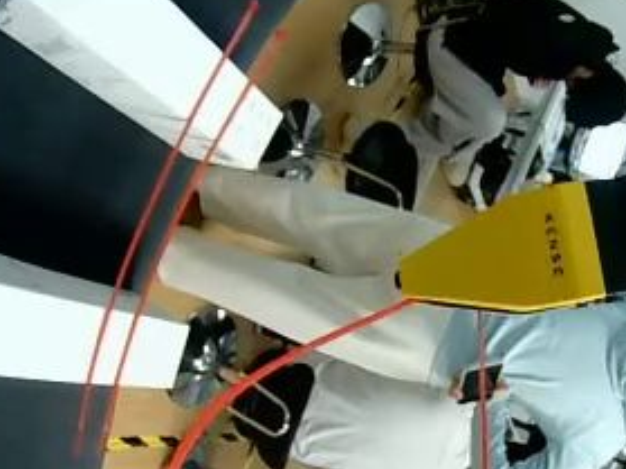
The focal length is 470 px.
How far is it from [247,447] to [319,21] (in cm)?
182.3

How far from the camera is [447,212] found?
3.303 m

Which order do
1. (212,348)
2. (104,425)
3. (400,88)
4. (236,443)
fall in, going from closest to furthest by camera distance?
(104,425), (212,348), (236,443), (400,88)

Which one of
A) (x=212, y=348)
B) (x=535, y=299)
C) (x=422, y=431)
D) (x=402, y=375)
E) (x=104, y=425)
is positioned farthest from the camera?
(x=212, y=348)

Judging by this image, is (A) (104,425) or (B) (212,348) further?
(B) (212,348)

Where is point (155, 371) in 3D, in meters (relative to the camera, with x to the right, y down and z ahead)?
(-0.149, 0.111, 0.403)

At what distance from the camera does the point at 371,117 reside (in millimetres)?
2167

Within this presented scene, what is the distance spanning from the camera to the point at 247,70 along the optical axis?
1.752 ft

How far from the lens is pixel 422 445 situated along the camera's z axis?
1.186 m

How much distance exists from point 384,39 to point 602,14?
148.5 cm

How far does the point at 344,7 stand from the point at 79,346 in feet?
5.678

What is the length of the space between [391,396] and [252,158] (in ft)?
3.281

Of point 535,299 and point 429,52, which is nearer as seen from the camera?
point 535,299

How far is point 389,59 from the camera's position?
2.108 m

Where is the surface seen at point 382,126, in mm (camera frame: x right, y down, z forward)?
(213, -360, 1551)

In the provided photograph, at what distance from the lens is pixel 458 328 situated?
0.817 m

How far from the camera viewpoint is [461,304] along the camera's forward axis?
11.2 cm

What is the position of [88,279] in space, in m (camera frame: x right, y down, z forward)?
(-0.234, 0.030, 0.446)

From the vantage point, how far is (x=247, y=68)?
0.532 m

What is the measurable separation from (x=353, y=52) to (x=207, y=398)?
146.0cm

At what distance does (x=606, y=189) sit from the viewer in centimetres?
8.6

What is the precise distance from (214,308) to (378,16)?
1.342 metres

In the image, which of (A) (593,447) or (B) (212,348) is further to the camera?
(B) (212,348)
